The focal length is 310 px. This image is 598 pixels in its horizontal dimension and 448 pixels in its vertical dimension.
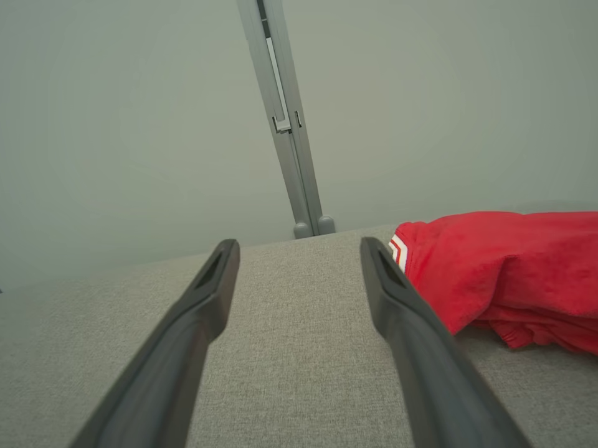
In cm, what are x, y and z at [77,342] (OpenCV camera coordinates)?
(-24.6, 13.2, 32.9)

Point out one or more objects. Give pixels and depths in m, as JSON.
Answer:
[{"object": "garment", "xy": [544, 274], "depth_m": 0.194}]

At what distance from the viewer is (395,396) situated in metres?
0.214

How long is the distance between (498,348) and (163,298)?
0.342 metres

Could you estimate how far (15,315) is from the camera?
1.357 feet

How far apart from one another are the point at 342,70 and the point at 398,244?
354 millimetres

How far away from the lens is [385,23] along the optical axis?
1.640 feet

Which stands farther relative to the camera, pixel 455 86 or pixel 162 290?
pixel 455 86

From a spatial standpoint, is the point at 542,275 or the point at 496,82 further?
the point at 496,82

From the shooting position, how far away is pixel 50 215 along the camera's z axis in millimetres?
662

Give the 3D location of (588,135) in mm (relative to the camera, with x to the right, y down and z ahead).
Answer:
(564, -172, 588)

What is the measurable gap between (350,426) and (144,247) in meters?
0.646

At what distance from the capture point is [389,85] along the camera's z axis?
0.543m

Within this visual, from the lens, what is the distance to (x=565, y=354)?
217 mm

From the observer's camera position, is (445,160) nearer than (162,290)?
No

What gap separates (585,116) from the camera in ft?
1.871

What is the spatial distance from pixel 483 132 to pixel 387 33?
0.260 metres

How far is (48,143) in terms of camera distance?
58.1 centimetres
